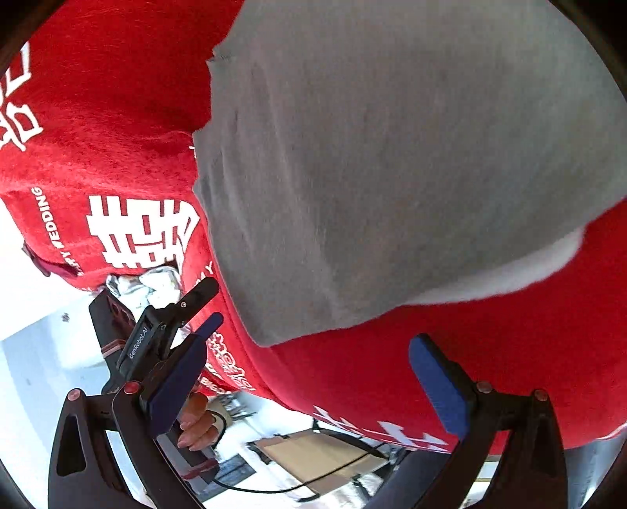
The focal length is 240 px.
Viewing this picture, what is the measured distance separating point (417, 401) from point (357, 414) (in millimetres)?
80

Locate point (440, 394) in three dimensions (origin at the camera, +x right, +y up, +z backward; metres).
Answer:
(0.054, -0.052, -0.078)

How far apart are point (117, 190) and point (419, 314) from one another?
1.733 ft

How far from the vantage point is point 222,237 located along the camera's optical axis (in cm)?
23.2

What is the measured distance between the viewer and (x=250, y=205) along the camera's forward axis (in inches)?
7.02

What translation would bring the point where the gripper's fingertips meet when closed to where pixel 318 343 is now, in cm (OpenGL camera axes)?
(0.8, -2.8, -6.7)

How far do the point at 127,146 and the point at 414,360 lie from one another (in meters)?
0.402

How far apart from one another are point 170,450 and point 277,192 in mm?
229

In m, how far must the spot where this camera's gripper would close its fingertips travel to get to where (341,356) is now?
0.067

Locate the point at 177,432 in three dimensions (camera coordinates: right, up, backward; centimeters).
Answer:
(-11.1, -14.1, -14.8)

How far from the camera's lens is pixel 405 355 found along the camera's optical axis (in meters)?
0.137

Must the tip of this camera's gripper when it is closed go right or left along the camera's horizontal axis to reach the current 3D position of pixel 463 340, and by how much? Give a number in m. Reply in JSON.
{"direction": "right", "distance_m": 0.082}

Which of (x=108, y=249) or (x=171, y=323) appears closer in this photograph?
(x=171, y=323)

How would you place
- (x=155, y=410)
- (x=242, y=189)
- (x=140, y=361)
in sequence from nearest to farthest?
1. (x=155, y=410)
2. (x=140, y=361)
3. (x=242, y=189)

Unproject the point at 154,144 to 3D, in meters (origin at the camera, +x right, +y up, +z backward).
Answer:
(-0.222, 0.178, -0.264)

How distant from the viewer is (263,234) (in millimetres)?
177

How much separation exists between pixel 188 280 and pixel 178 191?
0.835 ft

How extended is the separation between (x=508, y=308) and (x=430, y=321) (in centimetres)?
4.6

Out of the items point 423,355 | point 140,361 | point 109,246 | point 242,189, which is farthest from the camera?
point 109,246

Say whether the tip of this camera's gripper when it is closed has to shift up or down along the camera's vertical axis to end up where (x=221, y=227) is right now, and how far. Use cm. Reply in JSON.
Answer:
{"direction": "up", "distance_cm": 7.7}

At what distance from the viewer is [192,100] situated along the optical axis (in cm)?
22.3

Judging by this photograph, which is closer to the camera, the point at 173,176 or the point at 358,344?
the point at 358,344

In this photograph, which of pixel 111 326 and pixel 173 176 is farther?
pixel 173 176

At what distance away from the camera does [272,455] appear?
602 millimetres

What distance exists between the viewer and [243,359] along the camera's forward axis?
1.413 ft

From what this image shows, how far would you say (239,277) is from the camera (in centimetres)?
22.4

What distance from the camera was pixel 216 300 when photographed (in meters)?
0.456
